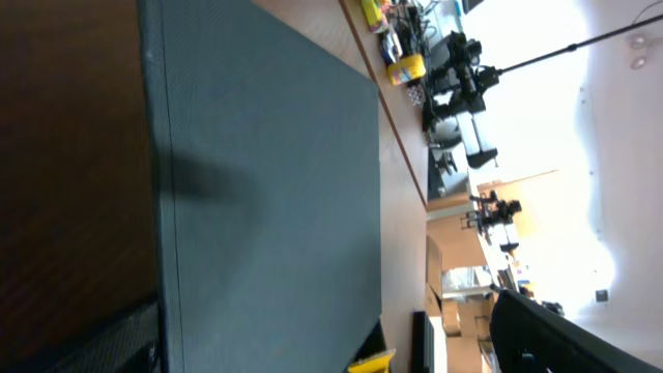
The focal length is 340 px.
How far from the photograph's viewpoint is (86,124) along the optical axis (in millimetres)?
180

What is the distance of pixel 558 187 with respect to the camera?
12.391ft

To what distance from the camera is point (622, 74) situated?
3254mm

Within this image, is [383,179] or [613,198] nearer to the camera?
[383,179]

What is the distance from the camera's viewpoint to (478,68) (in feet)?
4.172

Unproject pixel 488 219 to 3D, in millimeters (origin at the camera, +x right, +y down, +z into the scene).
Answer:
(1023, 213, 2221)

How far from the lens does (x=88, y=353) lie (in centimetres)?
6.3

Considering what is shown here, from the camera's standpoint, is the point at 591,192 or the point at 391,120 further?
the point at 591,192

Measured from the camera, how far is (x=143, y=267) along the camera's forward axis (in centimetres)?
19.0

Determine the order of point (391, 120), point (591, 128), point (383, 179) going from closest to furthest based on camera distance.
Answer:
point (383, 179)
point (391, 120)
point (591, 128)

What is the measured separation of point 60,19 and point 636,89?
4.465 meters

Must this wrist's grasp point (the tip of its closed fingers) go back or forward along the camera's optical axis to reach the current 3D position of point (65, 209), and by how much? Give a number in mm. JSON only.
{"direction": "forward", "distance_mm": 67}

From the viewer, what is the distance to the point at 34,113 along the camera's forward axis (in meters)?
0.160

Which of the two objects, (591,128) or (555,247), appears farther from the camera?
(555,247)

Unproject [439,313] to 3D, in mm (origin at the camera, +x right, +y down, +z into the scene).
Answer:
(917, 1095, 2904)

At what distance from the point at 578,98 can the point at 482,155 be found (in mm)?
2921

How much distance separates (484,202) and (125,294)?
236.8 cm

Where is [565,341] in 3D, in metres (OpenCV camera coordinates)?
(0.045, 0.030, 0.064)

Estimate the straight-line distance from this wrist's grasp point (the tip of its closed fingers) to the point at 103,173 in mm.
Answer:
157

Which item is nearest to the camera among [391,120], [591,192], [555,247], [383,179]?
[383,179]

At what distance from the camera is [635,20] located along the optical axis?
299.3cm

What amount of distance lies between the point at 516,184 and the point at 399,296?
3920 millimetres

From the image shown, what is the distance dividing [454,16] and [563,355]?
4014 millimetres

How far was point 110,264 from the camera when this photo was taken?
17.4cm

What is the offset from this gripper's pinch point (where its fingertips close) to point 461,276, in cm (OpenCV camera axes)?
(132.9, 89.4, 339.5)

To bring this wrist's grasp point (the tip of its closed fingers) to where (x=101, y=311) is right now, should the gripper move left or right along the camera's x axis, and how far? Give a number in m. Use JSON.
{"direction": "left", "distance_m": 0.114}

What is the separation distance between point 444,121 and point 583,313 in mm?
4713
